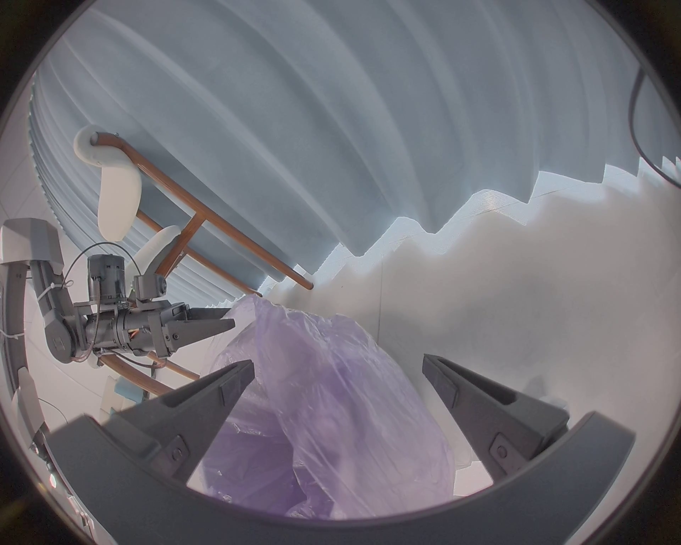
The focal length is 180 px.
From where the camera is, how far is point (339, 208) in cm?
39.9

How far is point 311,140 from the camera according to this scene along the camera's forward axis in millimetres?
305

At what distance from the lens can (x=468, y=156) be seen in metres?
0.297

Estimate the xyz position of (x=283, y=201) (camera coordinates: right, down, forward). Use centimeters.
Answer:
(-14.8, -19.0, 45.5)

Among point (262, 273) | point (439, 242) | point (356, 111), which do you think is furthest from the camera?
point (262, 273)

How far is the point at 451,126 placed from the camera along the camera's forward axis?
25.5cm

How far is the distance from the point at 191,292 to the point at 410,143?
137.4 cm

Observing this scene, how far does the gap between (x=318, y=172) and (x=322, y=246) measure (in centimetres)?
26.1

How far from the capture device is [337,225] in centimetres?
41.7

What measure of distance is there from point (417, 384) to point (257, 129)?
0.526 metres

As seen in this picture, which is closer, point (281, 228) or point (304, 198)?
point (304, 198)

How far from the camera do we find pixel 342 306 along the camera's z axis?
0.485m

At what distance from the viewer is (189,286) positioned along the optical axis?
91.7cm

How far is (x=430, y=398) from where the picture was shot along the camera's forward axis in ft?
0.793

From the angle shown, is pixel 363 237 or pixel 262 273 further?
pixel 262 273

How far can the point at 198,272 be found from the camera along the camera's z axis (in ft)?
2.383

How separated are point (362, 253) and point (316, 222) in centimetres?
16.6

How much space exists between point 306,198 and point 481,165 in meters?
0.391

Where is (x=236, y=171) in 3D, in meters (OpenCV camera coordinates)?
(-0.247, -0.244, 0.370)

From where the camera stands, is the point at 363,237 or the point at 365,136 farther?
the point at 363,237

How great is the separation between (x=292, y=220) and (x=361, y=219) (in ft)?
0.631

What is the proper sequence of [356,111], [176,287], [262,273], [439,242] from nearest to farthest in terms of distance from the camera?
[356,111] < [439,242] < [262,273] < [176,287]

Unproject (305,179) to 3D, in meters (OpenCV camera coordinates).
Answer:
(-0.068, -0.187, 0.338)
